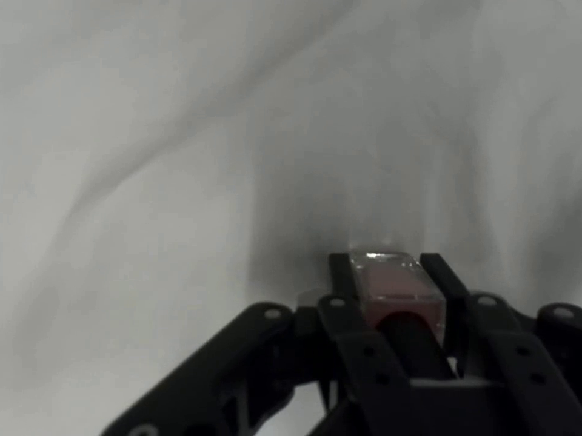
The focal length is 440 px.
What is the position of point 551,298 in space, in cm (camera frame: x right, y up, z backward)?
(10.8, -3.4, -18.1)

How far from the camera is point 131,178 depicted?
0.559 ft

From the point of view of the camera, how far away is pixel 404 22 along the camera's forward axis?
6.20 inches

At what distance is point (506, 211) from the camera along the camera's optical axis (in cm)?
17.3

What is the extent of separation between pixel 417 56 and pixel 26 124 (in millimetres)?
144

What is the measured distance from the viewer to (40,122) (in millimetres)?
166

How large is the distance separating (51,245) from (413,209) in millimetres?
141

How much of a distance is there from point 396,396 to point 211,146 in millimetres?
116

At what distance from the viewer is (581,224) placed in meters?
0.173

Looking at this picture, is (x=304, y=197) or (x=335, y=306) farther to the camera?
(x=304, y=197)

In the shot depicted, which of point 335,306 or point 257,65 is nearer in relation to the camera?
point 335,306

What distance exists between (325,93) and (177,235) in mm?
79

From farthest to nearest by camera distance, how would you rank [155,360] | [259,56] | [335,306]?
1. [155,360]
2. [259,56]
3. [335,306]

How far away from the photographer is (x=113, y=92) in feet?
0.535

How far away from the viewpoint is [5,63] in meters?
0.161

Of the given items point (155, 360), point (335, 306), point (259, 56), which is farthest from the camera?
point (155, 360)

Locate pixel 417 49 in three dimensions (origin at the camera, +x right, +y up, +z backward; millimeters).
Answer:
(46, 61, -159)

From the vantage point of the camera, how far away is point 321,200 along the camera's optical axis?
6.78 inches

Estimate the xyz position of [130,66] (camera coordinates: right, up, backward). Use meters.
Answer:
(-0.057, 0.054, -0.161)

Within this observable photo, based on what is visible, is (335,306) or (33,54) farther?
(33,54)

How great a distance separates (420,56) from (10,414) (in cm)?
22.0

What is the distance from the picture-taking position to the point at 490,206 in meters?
0.172

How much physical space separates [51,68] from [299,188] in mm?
98
